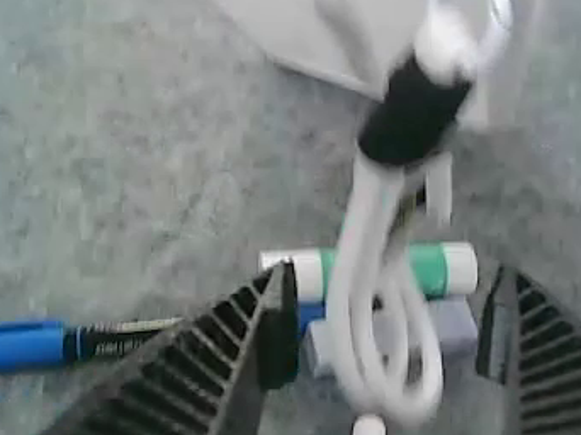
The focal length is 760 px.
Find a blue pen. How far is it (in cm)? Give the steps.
Position in the image: (26, 344)
Edge pixels: (52, 320), (58, 366)
Size in the image = √((58 - 52)² + (366 - 320)²) = 46 px
Real size ≈ 1.6 cm
Depth = focal length × real size / size in the image = 760 × 1.6 / 46 = 26.4 cm
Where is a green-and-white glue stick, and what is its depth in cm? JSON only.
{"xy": [445, 267], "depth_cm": 28.5}
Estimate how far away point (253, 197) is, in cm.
30.1
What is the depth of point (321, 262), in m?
0.28
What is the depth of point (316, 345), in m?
0.26
